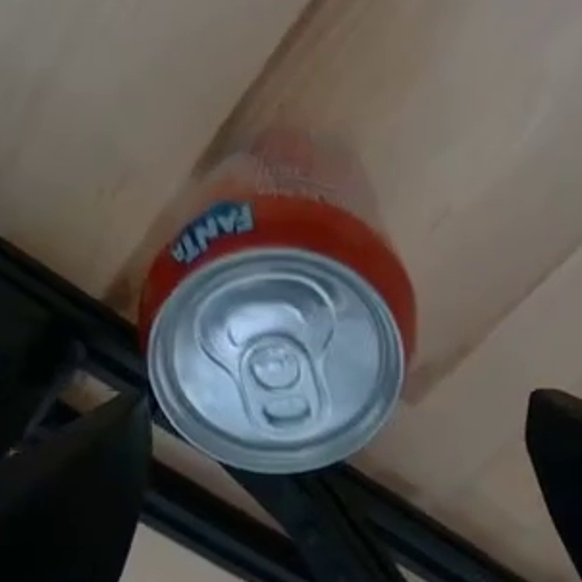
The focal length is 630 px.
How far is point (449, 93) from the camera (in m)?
0.222
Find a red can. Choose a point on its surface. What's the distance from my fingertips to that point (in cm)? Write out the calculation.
Where the fingertips would meet: at (333, 421), depth ≈ 11.0 cm
Red can: at (278, 328), depth ≈ 12.7 cm
Ahead = object depth − fingertip depth = 12.7 − 11.0 = 1.7 cm
Right of the fingertips ≈ -1.0 cm
Down from the fingertips ≈ -1.6 cm
Total distance = √(ahead² + right² + down²) = √(1.7² + (-1.0)² + (-1.6)²) = 2.5 cm
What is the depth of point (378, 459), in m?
0.290
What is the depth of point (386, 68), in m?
0.219
